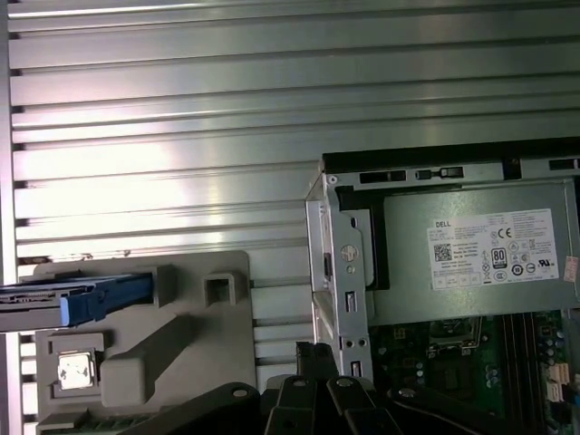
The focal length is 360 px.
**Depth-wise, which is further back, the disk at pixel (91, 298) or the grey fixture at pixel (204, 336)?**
The grey fixture

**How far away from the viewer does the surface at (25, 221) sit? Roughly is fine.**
0.37 m

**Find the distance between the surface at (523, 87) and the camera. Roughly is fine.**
0.39 m

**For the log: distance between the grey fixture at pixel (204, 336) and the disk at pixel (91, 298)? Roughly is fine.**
0.16 m

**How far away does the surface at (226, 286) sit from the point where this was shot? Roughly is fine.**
0.35 m

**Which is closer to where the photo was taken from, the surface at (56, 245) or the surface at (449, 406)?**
The surface at (449, 406)

